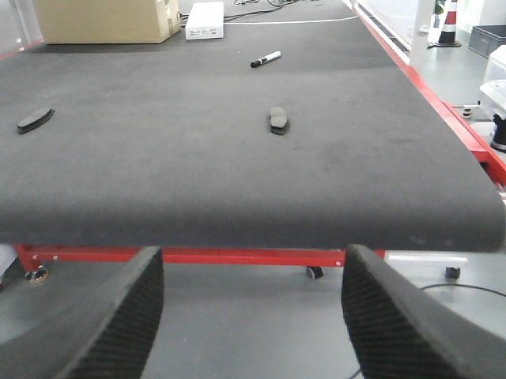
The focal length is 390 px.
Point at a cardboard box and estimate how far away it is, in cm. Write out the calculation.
Location: (102, 20)
Endpoints: (38, 22), (179, 22)
Size in the image = 179 − 38 = 141 px
Physical size ≈ 51.1 cm
Depth = focal length × physical size / size in the image = 390 × 51.1 / 141 = 141.3 cm
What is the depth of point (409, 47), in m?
1.111
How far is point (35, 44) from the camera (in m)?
1.521
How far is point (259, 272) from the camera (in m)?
1.525
